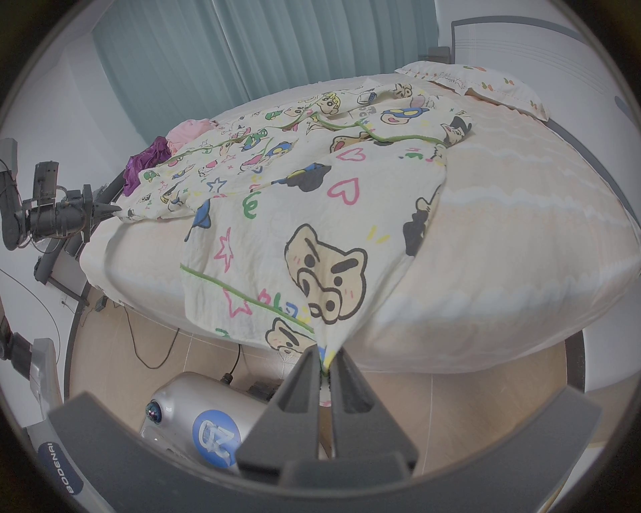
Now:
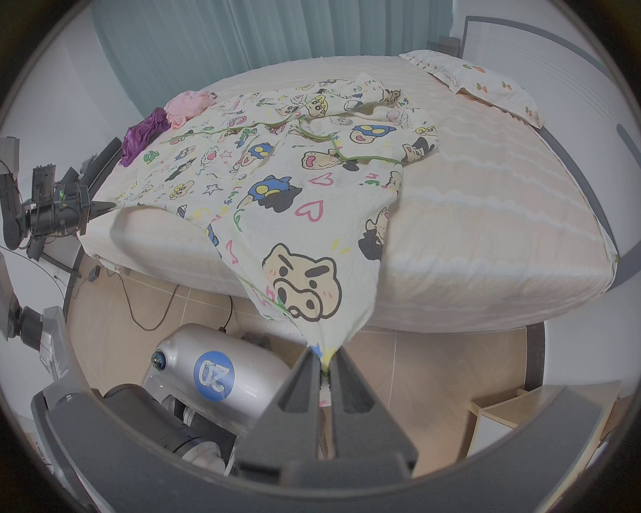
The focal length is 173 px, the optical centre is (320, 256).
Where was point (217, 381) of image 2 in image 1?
[220, 446]
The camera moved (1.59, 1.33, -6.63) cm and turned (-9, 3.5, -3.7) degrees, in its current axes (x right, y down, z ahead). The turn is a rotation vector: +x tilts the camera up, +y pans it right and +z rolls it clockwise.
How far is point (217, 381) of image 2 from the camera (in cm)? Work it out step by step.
Same point in image 1: (220, 446)
Lens distortion: too large to triangulate
Depth by eye ≈ 24.7 cm
